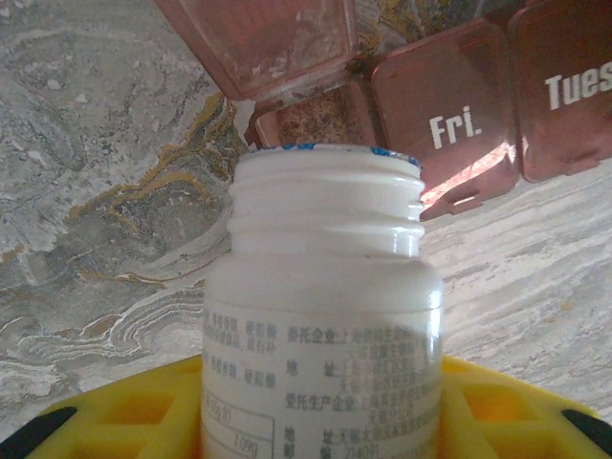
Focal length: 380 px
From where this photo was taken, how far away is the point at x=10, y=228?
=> around 112mm
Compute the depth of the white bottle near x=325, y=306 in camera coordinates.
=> around 57mm
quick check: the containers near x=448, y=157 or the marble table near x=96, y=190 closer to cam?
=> the containers
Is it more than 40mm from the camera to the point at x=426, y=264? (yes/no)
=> yes
